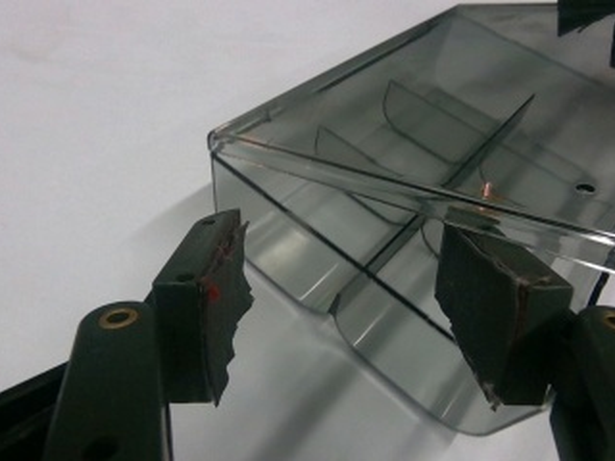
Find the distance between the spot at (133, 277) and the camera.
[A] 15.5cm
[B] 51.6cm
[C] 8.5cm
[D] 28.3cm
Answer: [A] 15.5cm
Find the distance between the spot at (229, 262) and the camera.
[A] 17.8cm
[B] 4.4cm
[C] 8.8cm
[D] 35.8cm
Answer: [C] 8.8cm
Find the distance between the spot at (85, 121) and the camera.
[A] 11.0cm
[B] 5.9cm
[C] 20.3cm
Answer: [C] 20.3cm
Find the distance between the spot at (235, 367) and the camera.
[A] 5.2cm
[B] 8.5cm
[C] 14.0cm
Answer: [C] 14.0cm
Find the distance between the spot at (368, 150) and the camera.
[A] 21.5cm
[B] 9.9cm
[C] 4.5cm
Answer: [A] 21.5cm
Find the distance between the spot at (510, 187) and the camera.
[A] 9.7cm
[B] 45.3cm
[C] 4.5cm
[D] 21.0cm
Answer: [D] 21.0cm
